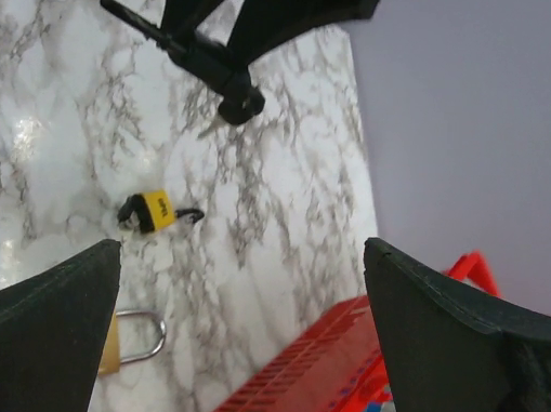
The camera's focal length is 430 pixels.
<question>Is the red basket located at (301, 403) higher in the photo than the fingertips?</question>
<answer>No.</answer>
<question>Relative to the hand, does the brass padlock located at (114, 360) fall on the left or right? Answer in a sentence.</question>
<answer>Aligning the TCP with the brass padlock located at (114, 360) requires a shift to the left.</answer>
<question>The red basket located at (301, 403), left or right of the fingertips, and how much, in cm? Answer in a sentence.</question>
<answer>With respect to the gripper tips, the lateral displacement of the red basket located at (301, 403) is 4.7cm right.</answer>
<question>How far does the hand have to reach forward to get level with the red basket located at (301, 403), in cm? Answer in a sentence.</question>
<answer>The approach depth from the fingertips to the red basket located at (301, 403) is about 2.3cm.</answer>
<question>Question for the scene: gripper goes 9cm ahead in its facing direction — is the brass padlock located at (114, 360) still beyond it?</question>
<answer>no</answer>
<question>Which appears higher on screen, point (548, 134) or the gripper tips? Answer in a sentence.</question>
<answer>Point (548, 134) is higher in the photo.</answer>
